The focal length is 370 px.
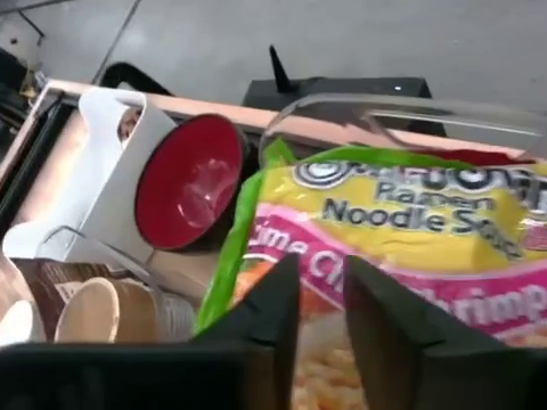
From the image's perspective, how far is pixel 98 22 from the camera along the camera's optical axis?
321.1cm

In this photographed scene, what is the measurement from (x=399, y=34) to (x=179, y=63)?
1370 millimetres

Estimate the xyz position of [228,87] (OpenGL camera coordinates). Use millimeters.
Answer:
(-226, 599, -1897)

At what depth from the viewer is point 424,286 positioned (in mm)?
122

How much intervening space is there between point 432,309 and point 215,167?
261mm

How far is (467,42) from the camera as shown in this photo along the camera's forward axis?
1.232m

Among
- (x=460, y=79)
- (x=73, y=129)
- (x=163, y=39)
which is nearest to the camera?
(x=73, y=129)

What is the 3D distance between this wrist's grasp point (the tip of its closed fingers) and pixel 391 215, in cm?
4.6

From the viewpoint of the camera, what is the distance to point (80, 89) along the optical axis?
2.016 feet

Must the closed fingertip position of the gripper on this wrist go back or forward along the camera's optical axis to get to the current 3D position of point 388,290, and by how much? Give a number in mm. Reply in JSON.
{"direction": "back", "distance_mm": 29}

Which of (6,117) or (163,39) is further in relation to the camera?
(163,39)

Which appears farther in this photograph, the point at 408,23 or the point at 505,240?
the point at 408,23

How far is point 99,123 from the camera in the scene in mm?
429

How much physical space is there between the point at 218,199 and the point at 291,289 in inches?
8.90

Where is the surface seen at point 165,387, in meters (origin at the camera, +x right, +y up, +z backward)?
(-0.011, -0.018, -0.037)

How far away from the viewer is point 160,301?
227 mm

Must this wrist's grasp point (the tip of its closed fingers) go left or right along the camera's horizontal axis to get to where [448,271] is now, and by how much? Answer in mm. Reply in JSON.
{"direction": "right", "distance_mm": 43}

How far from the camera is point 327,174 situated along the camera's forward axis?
0.503 ft

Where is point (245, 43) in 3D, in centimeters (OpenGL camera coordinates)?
(-14.4, 84.7, -195.4)

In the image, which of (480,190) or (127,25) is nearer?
(480,190)

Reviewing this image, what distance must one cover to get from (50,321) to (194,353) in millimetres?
278

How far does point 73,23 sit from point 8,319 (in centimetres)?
409.1

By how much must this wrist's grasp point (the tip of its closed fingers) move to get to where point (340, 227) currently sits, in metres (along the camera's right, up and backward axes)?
(0.010, 0.011, -0.031)

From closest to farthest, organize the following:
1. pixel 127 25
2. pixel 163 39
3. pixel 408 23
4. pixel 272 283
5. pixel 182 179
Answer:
pixel 272 283 < pixel 182 179 < pixel 408 23 < pixel 163 39 < pixel 127 25

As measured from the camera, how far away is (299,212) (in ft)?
0.471

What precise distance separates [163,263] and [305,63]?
4.854 ft

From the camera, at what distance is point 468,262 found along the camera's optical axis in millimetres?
121
